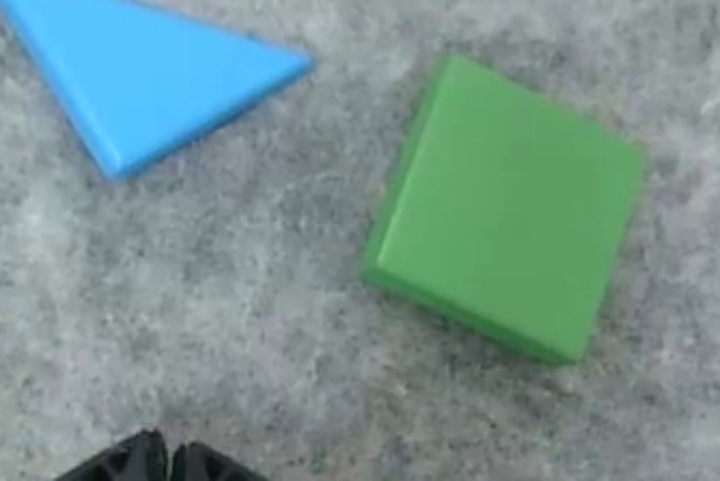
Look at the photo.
Starting at the light blue triangle seen at (139, 74) in the picture, which horizontal direction leads toward the green square seen at (509, 201), right or left?
right
If you reflected this image in a mirror held along its side edge, would the reflection show the light blue triangle seen at (139, 74) to the left or right of the green square seen at (509, 201)?
right
